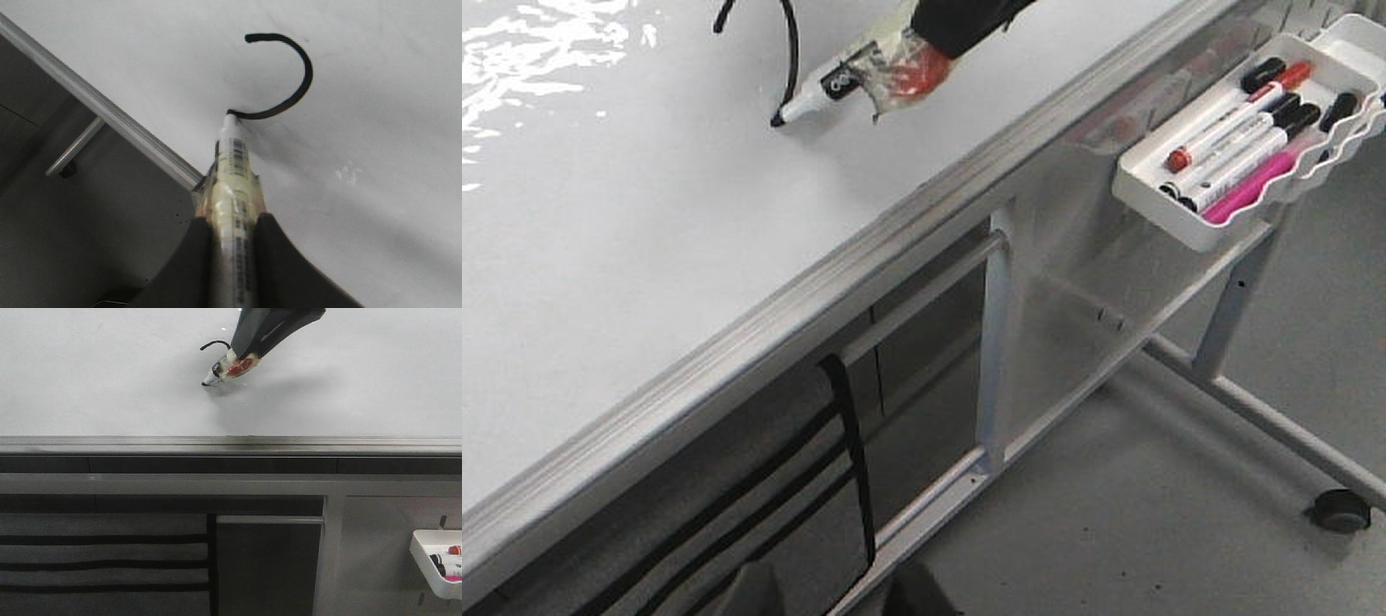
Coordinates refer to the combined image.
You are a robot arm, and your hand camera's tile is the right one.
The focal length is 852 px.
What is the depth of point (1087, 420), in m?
1.285
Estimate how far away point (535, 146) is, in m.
0.304
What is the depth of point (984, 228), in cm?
51.7
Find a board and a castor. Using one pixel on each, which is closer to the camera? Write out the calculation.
Board: pixel (539, 262), depth: about 31.1 cm
Castor: pixel (1336, 509), depth: about 113.2 cm
Comparison: 31.1 < 113.2
Answer: board
